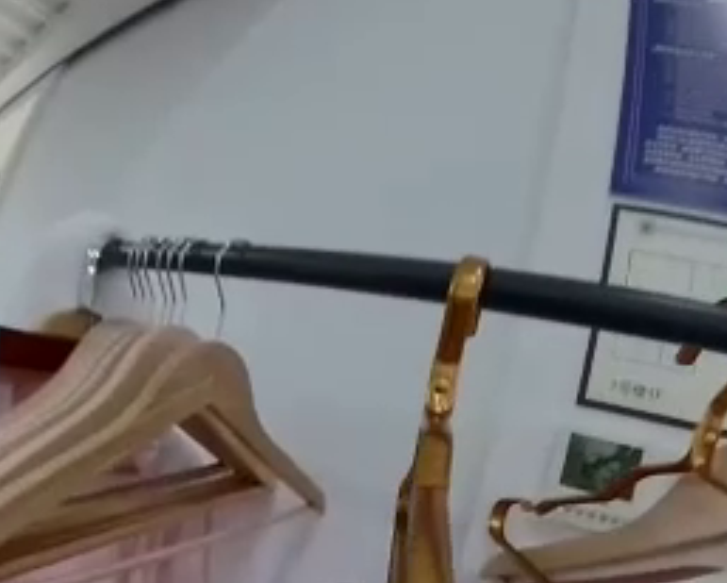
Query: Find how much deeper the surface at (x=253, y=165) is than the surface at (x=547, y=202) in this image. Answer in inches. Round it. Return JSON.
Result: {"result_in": 11}
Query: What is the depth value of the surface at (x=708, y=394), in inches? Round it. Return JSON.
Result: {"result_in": 12}
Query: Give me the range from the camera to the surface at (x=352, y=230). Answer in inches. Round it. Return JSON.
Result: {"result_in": 23}
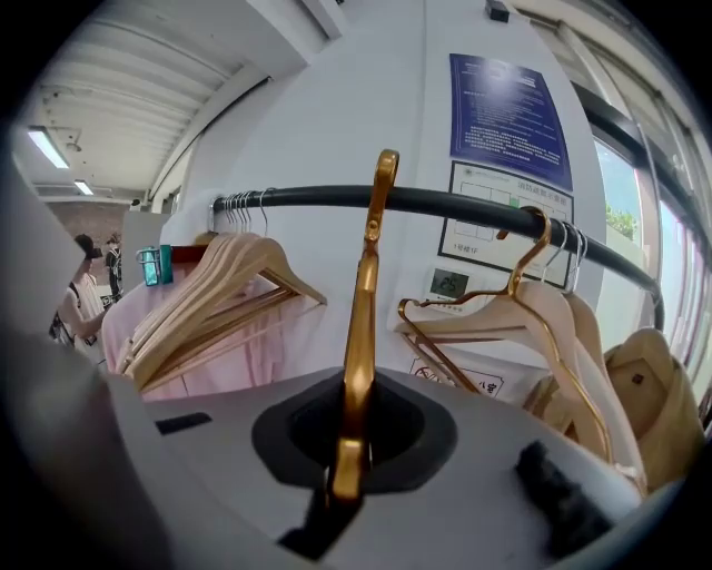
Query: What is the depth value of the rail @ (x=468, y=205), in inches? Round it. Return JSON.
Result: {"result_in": 5}
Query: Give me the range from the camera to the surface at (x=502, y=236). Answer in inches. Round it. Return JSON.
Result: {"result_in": 6}
